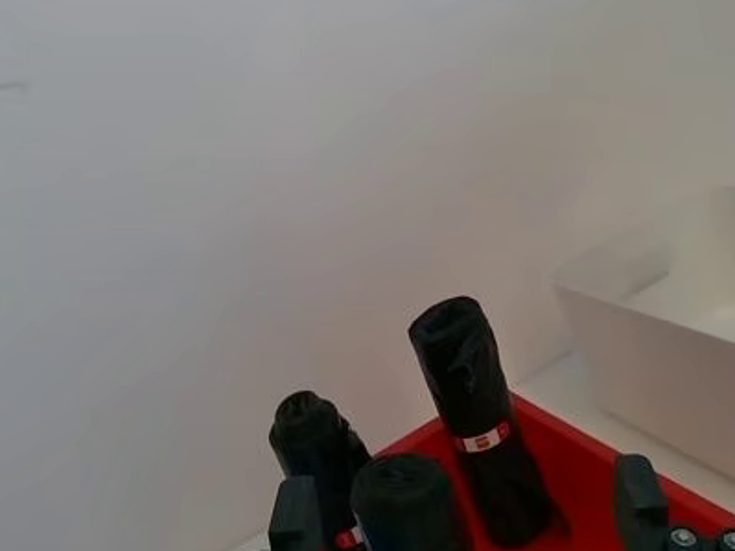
Is the spot at [625, 356] more than 12 inches from where the picture was taken? Reply YES or NO.
YES
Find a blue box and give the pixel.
not visible
I need the actual distance from the red bin @ [599, 539] to the spot at [45, 476], not the on-screen one. Measure in inches. Digits only.
13.5
